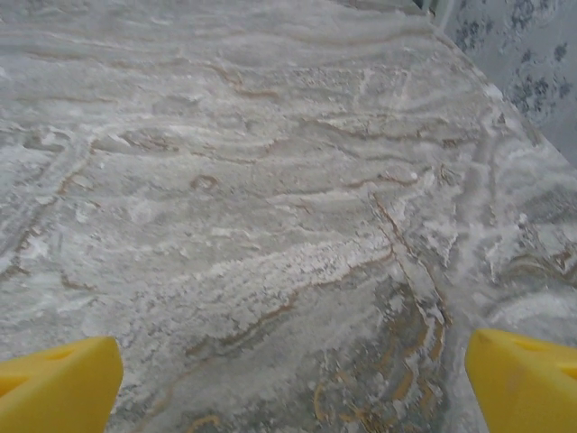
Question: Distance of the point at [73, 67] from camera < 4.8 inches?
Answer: No

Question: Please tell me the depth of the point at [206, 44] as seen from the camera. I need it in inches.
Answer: Maybe 11.6 inches.

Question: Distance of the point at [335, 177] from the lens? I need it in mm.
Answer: Close to 208 millimetres.

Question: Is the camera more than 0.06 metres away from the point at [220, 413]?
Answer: Yes

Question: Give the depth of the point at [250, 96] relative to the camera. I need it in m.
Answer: Approximately 0.253 metres.

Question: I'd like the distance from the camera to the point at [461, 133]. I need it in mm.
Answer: 240 millimetres from the camera.

